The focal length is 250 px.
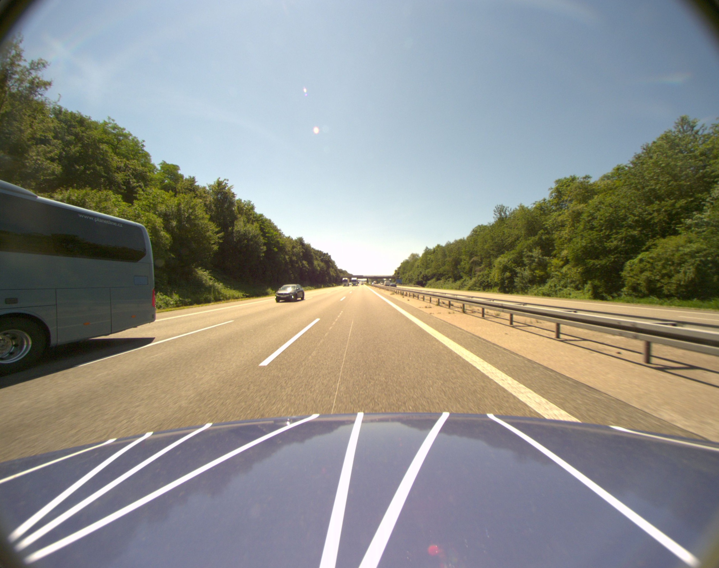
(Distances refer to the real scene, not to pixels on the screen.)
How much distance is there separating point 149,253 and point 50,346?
10.8 ft

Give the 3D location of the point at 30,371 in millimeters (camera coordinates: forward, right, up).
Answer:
(4848, -6353, -1621)

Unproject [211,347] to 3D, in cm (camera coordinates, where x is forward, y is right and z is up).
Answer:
(686, -406, -165)

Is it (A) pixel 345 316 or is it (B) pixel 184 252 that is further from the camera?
(B) pixel 184 252

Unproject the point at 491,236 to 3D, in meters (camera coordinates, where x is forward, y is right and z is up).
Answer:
(53.56, 27.66, 10.53)

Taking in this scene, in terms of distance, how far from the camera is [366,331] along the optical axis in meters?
8.57

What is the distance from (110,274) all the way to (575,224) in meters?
46.7

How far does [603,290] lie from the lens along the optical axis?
89.1ft

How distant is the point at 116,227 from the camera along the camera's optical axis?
22.0 feet

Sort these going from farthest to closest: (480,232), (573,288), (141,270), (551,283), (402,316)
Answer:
(480,232) > (551,283) > (573,288) > (402,316) > (141,270)

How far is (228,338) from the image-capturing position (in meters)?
7.96

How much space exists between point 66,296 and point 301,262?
70.5 metres

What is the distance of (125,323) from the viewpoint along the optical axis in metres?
6.80

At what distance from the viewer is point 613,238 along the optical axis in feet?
98.8

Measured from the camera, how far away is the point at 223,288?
1173 inches

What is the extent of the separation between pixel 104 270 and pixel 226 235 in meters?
31.3

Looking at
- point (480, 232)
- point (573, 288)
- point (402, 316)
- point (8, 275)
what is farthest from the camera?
point (480, 232)

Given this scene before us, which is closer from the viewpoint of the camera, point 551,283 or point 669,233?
point 669,233

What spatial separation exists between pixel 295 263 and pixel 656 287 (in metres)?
61.8

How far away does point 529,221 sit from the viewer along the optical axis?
4701 cm

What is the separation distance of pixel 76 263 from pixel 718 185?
40.7m

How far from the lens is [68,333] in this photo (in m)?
5.49

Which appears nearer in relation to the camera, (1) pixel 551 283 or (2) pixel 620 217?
(2) pixel 620 217
